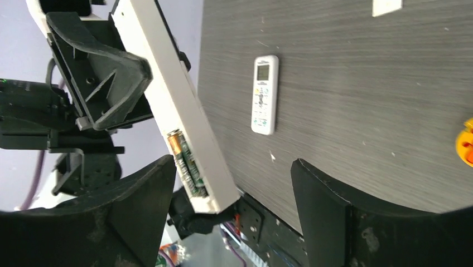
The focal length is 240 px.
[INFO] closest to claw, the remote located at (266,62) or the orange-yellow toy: orange-yellow toy
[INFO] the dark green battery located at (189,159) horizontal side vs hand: left
